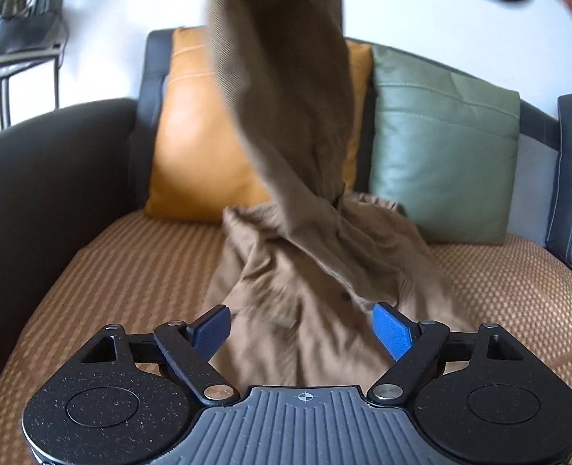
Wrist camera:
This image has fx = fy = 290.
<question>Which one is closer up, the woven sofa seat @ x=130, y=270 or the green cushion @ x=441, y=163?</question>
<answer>The woven sofa seat.</answer>
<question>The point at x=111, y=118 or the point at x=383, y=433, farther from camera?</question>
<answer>The point at x=111, y=118.</answer>
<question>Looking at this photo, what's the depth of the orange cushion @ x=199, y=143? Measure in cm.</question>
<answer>47.9 centimeters.</answer>
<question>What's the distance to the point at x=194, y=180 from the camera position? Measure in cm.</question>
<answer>49.5 centimeters.</answer>
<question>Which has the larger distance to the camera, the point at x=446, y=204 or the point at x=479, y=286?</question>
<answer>The point at x=446, y=204.</answer>
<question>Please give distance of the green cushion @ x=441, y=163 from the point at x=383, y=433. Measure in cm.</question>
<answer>57.0 centimeters.</answer>
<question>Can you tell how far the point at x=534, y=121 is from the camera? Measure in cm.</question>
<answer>56.4 centimeters.</answer>
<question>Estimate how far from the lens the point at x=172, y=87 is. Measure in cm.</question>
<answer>46.3 centimeters.</answer>
